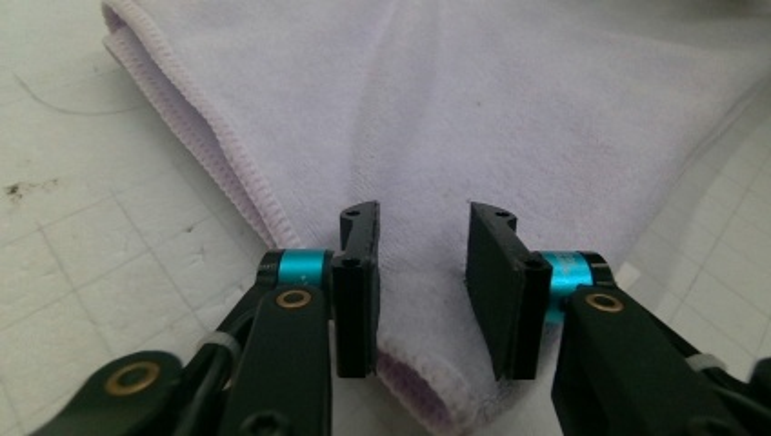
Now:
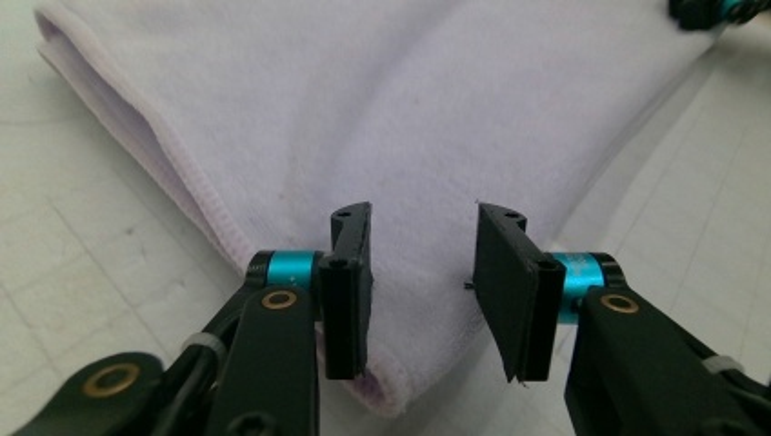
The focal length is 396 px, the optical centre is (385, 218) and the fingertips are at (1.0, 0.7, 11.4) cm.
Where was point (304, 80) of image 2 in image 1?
[365, 79]
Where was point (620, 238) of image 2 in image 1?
[700, 261]
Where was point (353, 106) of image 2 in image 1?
[414, 107]
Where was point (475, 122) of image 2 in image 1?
[543, 128]
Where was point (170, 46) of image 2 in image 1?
[231, 41]
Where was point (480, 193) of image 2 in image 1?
[551, 210]
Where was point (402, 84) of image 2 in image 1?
[463, 85]
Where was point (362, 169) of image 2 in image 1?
[426, 178]
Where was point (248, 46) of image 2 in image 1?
[308, 41]
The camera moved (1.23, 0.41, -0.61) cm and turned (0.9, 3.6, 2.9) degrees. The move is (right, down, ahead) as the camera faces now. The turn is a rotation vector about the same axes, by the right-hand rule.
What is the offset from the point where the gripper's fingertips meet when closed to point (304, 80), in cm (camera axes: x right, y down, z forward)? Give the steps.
Match in image 1: (365, 79)
Lens distortion: small
With the camera's turn undone = (365, 79) rotated by (-0.9, -3.6, -2.9) degrees = (333, 87)
Parallax in x = 333 − 304 = 29 px
Pixels from centre = 333 − 385 = -52 px
Depth = (focal length × move right − pixels from centre × move ahead) / parallax = (396 × 1.23 − (-52) × (-0.61)) / 29 = (487.08 − 31.72) / 29 = 455.36 / 29 = 15.7 cm
Right of the camera = (x − centre x) × depth / focal length = (304 − 385) × 15.7 / 396 = -3.2 cm
Down from the camera = (y − centre y) × depth / focal length = (80 − 218) × 15.7 / 396 = -5.5 cm
Offset = (right, down, depth) − fingertips = (-3.2, -5.5, 15.7) − (1.0, 0.7, 11.4) = (-4.2, -6.2, 4.3) cm
Between the fingers? no
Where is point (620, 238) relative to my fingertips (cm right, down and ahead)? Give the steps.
Match in image 1: (700, 261)
Lens distortion: small
With the camera's turn undone = (700, 261) rotated by (-0.9, -3.6, -2.9) degrees = (663, 250)
Parallax in x = 663 − 620 = 43 px
Pixels from centre = 663 − 385 = 278 px
Depth = (focal length × move right − pixels from centre × move ahead) / parallax = (396 × 1.23 − 278 × (-0.61)) / 43 = (487.08 − (-169.58)) / 43 = 656.66 / 43 = 15.3 cm
Right of the camera = (x − centre x) × depth / focal length = (620 − 385) × 15.3 / 396 = 9.1 cm
Down from the camera = (y − centre y) × depth / focal length = (238 − 218) × 15.3 / 396 = 0.8 cm
Offset = (right, down, depth) − fingertips = (9.1, 0.8, 15.3) − (1.0, 0.7, 11.4) = (8.1, 0.1, 3.9) cm
Between the fingers? no
